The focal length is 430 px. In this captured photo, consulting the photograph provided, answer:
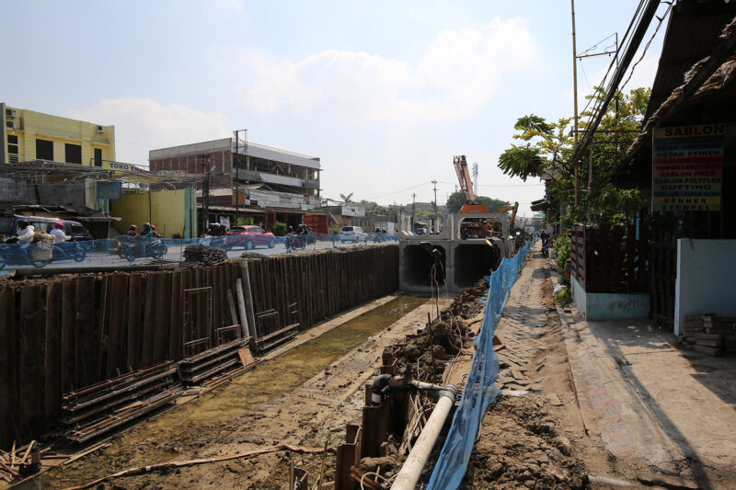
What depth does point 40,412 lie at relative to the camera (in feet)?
26.3

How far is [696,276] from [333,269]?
1514 cm

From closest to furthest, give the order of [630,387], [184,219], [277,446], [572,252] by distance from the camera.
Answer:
1. [630,387]
2. [277,446]
3. [572,252]
4. [184,219]

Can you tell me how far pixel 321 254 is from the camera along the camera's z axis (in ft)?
63.5

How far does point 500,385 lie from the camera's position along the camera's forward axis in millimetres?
6512

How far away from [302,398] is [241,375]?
2.55 m

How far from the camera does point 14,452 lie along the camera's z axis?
7.26 m

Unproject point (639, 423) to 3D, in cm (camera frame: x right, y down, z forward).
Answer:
(298, 196, 473)

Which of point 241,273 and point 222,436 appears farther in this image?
point 241,273

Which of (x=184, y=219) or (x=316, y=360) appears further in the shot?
(x=184, y=219)

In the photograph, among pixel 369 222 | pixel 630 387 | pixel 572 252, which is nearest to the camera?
pixel 630 387

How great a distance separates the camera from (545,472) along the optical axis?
404 cm

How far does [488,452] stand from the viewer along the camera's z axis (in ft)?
14.7

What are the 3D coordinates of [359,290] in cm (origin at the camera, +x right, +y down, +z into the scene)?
(-47, 248, 2323)

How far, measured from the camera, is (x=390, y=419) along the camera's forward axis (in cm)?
561

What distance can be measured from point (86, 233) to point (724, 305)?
71.6ft

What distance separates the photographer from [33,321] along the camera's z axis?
26.4 feet

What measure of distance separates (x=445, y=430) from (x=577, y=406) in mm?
1826

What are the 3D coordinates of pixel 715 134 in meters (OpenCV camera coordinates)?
(5.68, -1.81, 7.06)

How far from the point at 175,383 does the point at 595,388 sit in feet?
29.9

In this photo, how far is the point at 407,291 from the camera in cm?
2794

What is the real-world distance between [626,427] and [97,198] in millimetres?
31747

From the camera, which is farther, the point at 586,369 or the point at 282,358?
the point at 282,358
